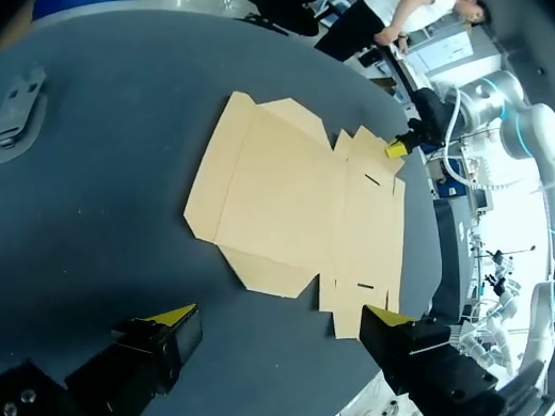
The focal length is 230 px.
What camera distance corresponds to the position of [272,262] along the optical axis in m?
0.24

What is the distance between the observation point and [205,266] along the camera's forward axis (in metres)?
0.20

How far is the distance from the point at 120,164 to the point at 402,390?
0.817 feet

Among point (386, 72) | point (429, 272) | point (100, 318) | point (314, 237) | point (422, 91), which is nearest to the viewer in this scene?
point (100, 318)

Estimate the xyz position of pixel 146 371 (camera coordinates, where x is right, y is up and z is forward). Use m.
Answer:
(-0.043, -0.051, 0.048)

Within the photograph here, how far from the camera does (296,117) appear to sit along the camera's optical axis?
12.33 inches

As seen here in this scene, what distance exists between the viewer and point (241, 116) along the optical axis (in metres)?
0.26

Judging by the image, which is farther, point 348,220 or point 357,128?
point 357,128

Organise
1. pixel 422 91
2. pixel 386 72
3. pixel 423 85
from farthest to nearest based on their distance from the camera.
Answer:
pixel 386 72 > pixel 423 85 > pixel 422 91

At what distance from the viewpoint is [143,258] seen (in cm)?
16.5

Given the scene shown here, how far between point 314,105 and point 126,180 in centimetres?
30.6

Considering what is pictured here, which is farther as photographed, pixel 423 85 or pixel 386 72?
pixel 386 72

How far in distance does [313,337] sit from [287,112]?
30.9 centimetres

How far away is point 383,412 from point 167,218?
2850 mm

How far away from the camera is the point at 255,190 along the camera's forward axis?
0.808ft

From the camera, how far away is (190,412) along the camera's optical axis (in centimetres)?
14.1

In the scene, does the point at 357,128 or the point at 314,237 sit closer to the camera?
the point at 314,237

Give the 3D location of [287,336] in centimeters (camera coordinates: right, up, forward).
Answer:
(1.1, -14.7, 22.8)

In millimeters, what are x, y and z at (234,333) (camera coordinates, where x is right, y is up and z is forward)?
(-44, -123, 195)

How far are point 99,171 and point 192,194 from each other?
0.316ft

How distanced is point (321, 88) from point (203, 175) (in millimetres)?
302

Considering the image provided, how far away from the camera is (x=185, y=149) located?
20.9 cm

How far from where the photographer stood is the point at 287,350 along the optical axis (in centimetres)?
22.4
